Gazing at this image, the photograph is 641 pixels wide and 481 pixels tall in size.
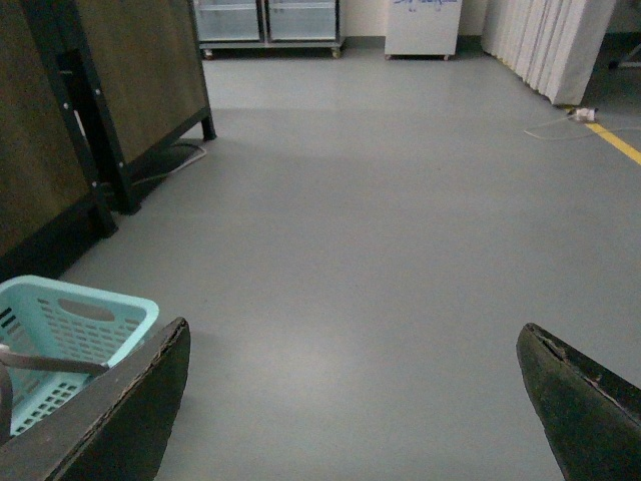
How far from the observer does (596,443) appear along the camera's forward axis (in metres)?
0.075

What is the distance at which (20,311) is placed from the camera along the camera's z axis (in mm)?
632

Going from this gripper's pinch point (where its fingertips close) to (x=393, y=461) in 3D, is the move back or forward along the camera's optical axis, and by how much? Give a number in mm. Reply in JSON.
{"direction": "forward", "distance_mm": 484}

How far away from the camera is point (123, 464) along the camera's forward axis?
0.071 meters

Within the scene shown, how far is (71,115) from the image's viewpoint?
0.928 metres

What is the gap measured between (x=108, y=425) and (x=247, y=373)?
690mm

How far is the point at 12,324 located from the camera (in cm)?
62.2

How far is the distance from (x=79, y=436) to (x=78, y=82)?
1135 millimetres

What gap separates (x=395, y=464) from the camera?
1.906 ft

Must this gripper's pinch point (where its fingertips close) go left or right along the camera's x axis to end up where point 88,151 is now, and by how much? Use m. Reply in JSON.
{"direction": "left", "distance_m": 0.584}

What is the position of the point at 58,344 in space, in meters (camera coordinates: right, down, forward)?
(-0.448, 0.169, 0.674)

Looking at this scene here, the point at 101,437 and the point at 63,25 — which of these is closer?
the point at 101,437

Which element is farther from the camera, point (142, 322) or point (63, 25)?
point (63, 25)

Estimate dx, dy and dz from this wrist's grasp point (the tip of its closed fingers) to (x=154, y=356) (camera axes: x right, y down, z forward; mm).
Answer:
(-42, 0, -20)

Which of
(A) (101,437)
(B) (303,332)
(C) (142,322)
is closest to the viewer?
(A) (101,437)

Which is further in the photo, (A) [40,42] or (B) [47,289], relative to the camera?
(A) [40,42]

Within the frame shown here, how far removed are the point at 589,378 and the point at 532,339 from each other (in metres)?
0.017

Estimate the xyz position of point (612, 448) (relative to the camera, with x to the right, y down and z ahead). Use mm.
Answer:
(52, 36, 71)

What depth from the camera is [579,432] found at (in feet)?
0.257

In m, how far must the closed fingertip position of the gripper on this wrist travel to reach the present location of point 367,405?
0.616

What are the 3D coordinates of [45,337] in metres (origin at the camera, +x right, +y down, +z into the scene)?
(-0.466, 0.155, 0.668)

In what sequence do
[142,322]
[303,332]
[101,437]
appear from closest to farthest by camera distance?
[101,437], [142,322], [303,332]

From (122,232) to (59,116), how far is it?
34.9 centimetres

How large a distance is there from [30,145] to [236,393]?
678 millimetres

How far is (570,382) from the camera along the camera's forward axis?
80 millimetres

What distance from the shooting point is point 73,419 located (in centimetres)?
6.5

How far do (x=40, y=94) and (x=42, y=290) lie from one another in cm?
48.7
